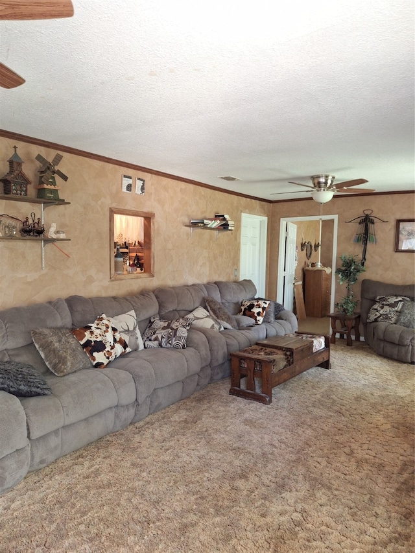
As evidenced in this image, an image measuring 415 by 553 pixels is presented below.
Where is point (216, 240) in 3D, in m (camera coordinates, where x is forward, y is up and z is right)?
(5.92, 0.54, 0.13)

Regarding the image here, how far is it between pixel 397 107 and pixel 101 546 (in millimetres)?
3057

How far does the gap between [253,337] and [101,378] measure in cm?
223

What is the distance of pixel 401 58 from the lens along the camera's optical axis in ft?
6.25

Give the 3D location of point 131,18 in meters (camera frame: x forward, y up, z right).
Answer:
(1.60, 1.06, -0.31)

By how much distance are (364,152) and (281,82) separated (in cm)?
183

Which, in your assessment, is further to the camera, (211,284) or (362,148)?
(211,284)

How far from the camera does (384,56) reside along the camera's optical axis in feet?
6.18

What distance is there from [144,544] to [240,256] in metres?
5.01

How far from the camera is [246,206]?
658 cm

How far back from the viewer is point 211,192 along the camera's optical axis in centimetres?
575

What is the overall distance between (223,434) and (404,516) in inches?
51.6

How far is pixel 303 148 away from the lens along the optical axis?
3607 millimetres

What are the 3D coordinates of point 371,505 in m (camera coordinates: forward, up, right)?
(2.21, -1.31, 0.94)

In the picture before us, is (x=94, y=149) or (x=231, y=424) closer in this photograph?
(x=231, y=424)

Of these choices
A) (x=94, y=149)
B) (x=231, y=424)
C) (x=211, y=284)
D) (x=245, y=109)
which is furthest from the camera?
(x=211, y=284)

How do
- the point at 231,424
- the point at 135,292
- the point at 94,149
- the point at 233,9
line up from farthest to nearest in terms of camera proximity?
the point at 135,292
the point at 94,149
the point at 231,424
the point at 233,9

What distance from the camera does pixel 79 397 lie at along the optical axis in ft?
8.77

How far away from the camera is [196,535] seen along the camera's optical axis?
1.96m

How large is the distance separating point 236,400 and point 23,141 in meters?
3.01

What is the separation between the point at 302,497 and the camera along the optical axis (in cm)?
227

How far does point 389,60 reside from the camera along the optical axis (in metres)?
1.93

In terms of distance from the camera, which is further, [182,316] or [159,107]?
[182,316]
